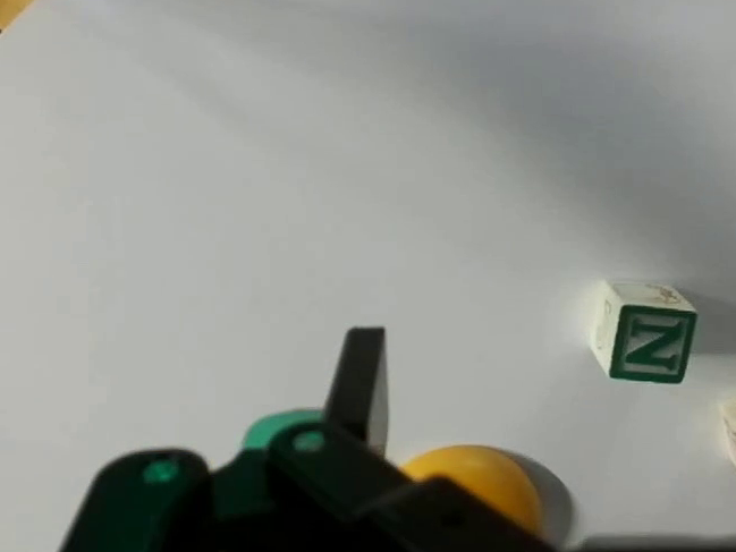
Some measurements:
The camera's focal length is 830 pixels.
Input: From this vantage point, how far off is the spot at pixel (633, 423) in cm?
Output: 33.8 centimetres
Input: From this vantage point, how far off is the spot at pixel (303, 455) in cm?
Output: 11.5 centimetres
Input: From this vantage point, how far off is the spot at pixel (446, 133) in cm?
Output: 30.4 centimetres
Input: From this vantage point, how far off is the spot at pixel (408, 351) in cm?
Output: 33.0 centimetres
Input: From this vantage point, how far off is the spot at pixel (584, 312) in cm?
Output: 32.3 centimetres
